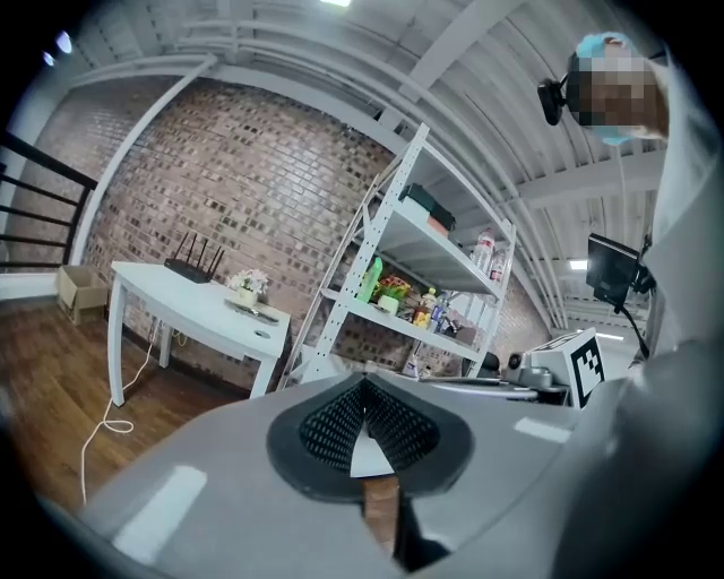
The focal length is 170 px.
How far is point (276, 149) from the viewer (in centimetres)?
98.4

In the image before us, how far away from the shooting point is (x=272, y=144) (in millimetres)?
967

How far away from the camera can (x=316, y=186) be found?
1.108 m

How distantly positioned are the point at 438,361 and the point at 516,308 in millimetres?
1899

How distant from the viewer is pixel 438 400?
6.9 centimetres

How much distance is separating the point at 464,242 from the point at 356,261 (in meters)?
1.162

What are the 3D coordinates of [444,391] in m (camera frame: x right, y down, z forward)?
(0.045, 0.056, 0.077)

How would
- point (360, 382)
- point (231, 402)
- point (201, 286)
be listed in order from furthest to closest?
point (231, 402)
point (201, 286)
point (360, 382)

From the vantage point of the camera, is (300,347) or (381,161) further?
(381,161)

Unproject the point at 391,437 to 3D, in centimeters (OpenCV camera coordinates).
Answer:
(1.8, 8.3, 7.6)

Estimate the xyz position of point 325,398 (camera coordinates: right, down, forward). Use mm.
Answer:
(-17, 54, 73)

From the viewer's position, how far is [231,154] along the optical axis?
872mm

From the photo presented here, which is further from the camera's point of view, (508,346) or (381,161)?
(508,346)

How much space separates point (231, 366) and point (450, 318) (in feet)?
6.440

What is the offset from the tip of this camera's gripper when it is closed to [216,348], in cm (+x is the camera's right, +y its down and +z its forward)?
(-56.2, 18.5, 41.4)

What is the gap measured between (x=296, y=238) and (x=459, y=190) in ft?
3.499

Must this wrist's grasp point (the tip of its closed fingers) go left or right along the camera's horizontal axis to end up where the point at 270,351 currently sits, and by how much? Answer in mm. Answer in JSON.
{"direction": "left", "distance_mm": 312}

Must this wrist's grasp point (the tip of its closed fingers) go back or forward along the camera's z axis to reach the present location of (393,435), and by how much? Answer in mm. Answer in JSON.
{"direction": "back", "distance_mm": 35}

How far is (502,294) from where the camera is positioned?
0.912 meters

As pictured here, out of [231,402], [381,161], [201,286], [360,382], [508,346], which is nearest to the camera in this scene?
[360,382]

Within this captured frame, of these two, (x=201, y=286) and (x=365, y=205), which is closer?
(x=201, y=286)

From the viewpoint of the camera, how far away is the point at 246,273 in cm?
81.8

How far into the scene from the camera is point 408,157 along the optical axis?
0.637m

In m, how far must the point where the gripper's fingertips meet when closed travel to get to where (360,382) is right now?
0.015

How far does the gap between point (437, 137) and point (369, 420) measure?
1.869m

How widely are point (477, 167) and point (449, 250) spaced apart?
1.287m

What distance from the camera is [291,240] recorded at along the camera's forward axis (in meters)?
1.079
